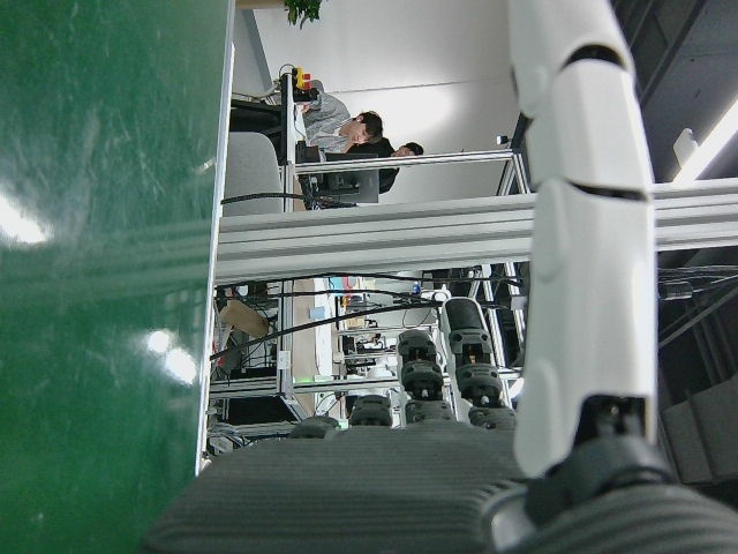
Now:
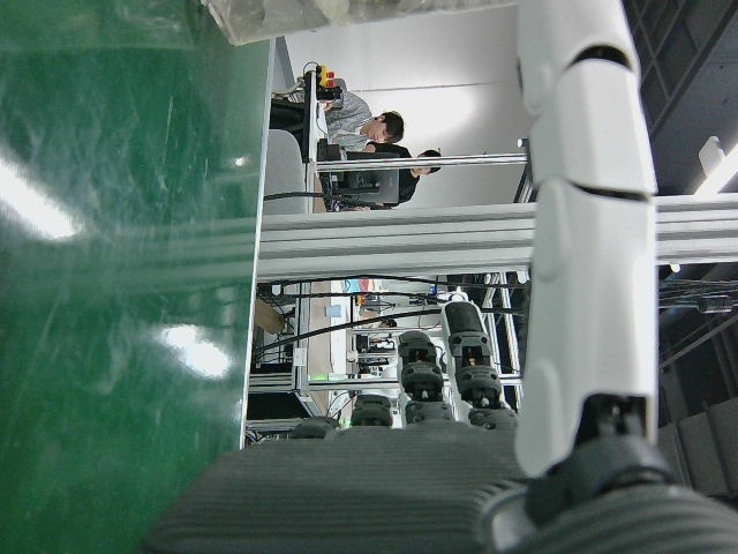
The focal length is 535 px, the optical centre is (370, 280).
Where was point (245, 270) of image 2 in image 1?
[198, 270]
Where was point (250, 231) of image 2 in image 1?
[204, 231]
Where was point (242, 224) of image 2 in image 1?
[194, 224]
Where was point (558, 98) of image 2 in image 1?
on the gripper
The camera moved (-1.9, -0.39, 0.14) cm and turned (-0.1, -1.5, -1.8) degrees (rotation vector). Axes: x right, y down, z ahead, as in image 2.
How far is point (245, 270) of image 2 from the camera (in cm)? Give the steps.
Match in image 1: (198, 270)
Lens distortion: small
Without the rotation = (198, 270) rotated by (0.1, 1.5, 1.8) degrees = (214, 264)
Shift in x = 214 - 245 = -31 px
Pixels from centre = 214 - 370 = -156 px
Depth = (focal length * move right - pixels from centre * move ahead) / shift = (535 * (-1.9) - (-156) * 0.14) / (-31) = (-1016.5 - (-21.84)) / (-31) = -994.66 / (-31) = 32.1 cm
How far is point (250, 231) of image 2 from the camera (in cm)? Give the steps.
Match in image 1: (204, 231)
Lens distortion: small
Without the rotation = (204, 231) rotated by (0.1, 1.5, 1.8) degrees = (221, 226)
Shift in x = 221 - 250 = -29 px
Pixels from centre = 221 - 370 = -149 px
Depth = (focal length * move right - pixels from centre * move ahead) / shift = (535 * (-1.9) - (-149) * 0.14) / (-29) = (-1016.5 - (-20.86)) / (-29) = -995.64 / (-29) = 34.3 cm
